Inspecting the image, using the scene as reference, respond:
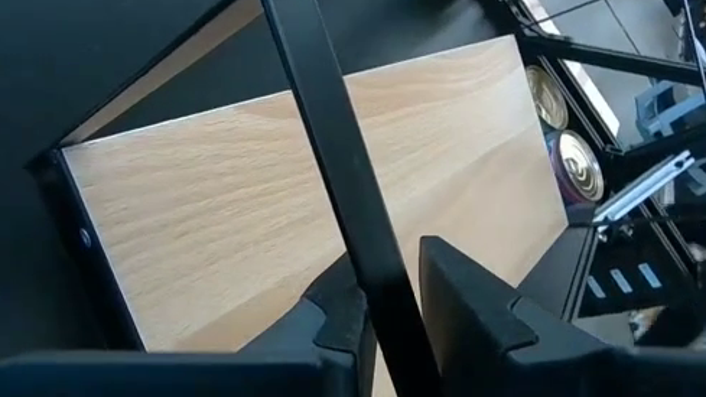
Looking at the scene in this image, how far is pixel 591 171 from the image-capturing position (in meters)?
0.575

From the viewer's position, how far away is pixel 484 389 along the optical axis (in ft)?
0.222

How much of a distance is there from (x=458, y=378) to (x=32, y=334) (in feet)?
0.734

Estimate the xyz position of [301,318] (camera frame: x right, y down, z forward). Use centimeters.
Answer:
(-0.7, 1.7, 6.8)

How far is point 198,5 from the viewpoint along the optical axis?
0.339 meters

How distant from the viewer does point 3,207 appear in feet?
0.758

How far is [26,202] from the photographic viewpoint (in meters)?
0.238

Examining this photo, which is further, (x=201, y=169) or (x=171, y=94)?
(x=171, y=94)

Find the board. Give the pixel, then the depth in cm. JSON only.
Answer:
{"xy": [241, 204], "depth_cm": 25.0}

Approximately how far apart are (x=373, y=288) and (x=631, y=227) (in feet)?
2.678

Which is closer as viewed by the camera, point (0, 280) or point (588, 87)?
point (0, 280)

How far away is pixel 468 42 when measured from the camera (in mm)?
565

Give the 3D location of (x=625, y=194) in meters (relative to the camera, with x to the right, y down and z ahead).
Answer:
(0.382, -0.006, 0.645)

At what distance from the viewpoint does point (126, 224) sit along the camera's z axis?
216 millimetres

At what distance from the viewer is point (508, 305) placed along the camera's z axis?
2.83 inches

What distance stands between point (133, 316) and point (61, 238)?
6.6cm

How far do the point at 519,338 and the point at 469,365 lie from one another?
0.014 meters

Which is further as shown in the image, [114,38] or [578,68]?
[578,68]
